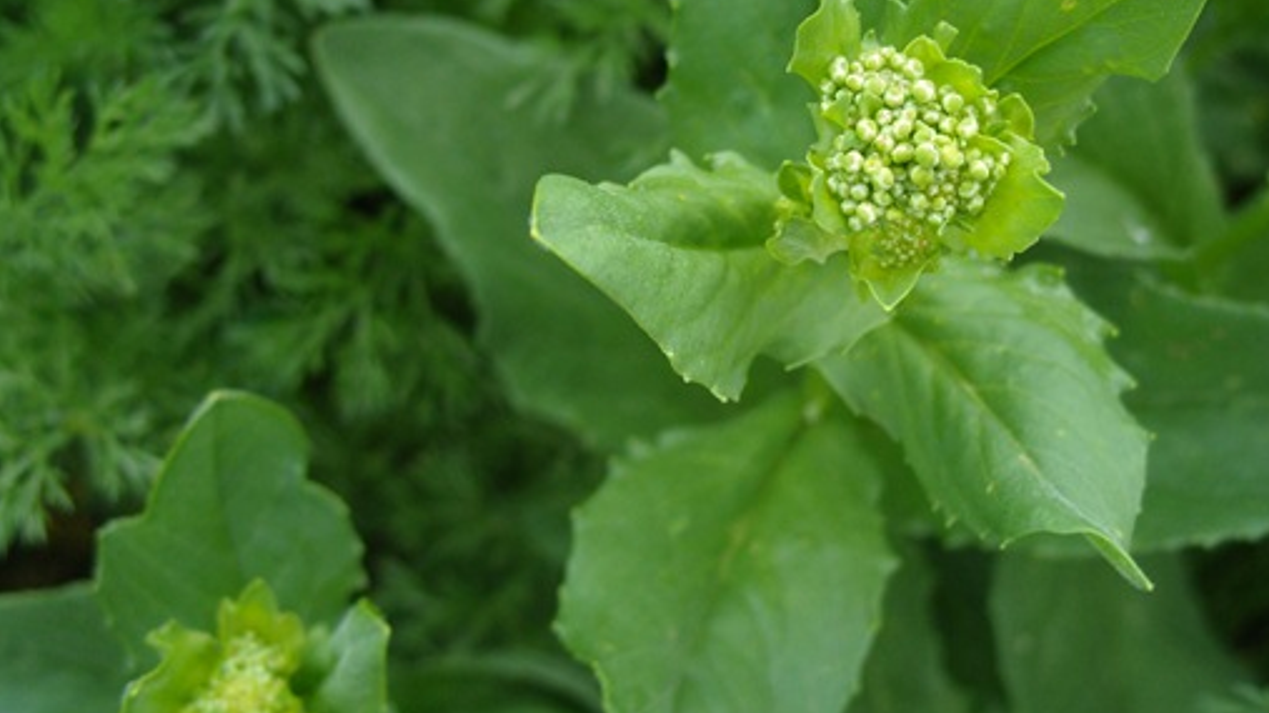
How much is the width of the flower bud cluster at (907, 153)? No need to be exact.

around 15 millimetres

